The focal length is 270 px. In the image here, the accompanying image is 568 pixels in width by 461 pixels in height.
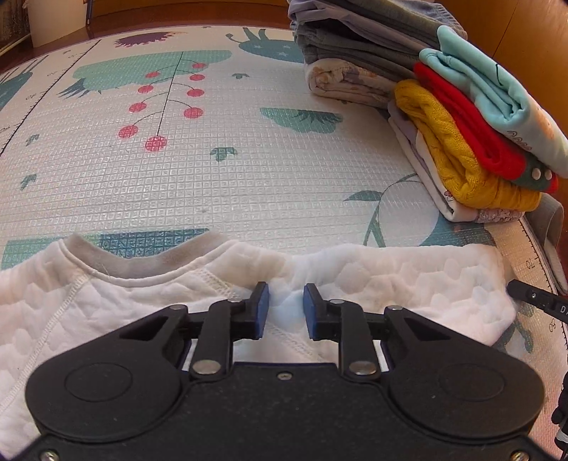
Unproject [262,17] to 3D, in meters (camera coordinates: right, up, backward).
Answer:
(-0.075, 0.706, -0.673)

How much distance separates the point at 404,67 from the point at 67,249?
436 mm

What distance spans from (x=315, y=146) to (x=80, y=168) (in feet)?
0.809

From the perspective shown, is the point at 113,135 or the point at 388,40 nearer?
the point at 113,135

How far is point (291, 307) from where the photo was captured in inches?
6.02

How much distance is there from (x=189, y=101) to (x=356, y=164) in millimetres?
214

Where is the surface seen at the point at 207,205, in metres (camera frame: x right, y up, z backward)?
(-0.062, 0.018, -0.204)

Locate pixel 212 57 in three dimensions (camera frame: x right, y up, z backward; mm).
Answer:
(-127, 299, -380)

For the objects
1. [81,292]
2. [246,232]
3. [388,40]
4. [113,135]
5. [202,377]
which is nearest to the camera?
[202,377]

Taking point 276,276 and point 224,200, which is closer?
point 276,276

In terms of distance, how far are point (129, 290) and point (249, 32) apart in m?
0.634

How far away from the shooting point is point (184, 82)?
0.312m

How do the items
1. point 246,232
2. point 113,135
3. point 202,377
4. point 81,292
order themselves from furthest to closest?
point 113,135, point 246,232, point 81,292, point 202,377

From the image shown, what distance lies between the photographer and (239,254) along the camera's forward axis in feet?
0.518

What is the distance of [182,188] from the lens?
208 millimetres

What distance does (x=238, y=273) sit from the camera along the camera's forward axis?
0.509 ft

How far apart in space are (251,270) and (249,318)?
0.203 ft

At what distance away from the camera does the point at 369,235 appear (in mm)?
218

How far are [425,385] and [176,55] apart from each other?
0.532 metres

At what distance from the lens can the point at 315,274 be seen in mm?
164

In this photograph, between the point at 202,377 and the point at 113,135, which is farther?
the point at 113,135

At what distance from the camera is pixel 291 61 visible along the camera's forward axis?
0.418m

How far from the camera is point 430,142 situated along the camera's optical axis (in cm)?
26.9
